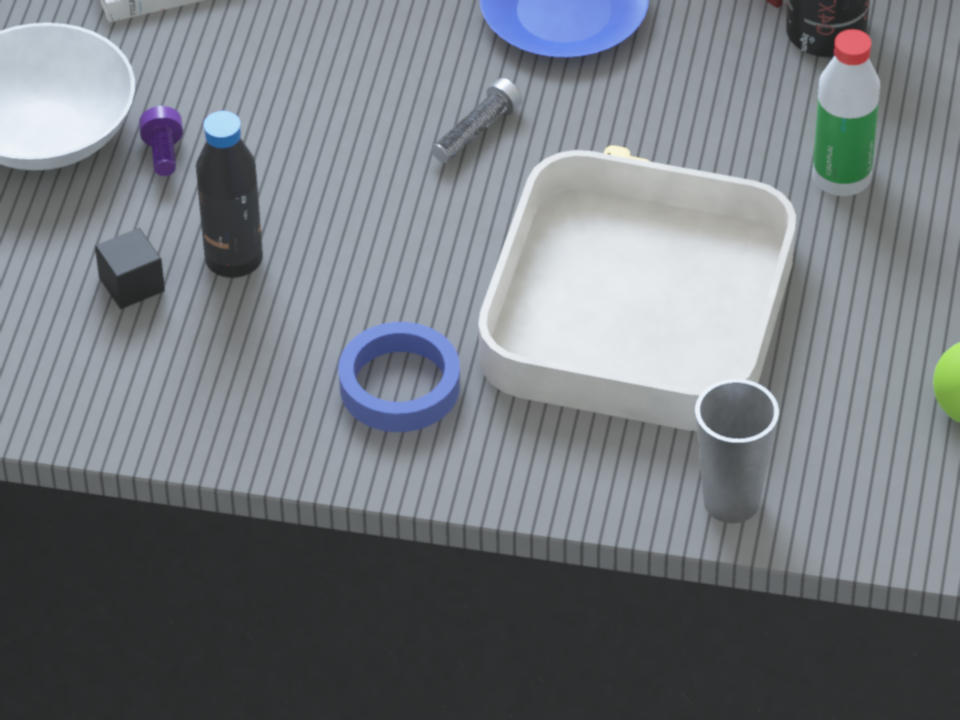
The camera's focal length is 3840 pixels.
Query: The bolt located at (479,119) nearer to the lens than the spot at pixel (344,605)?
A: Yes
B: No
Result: A: Yes
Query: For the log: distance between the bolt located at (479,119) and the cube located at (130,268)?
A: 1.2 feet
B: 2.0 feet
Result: A: 1.2 feet
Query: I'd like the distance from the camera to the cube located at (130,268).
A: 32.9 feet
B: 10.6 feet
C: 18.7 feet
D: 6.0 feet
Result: B: 10.6 feet
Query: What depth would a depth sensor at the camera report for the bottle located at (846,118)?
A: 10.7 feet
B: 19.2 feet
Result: A: 10.7 feet
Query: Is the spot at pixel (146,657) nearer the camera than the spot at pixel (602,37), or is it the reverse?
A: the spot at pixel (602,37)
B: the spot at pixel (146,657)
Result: A: the spot at pixel (602,37)
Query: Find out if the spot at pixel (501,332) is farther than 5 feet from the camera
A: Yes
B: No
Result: A: Yes
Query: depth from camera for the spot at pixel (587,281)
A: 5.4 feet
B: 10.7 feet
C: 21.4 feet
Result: B: 10.7 feet
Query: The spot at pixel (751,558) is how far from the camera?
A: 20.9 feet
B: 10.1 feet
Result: B: 10.1 feet
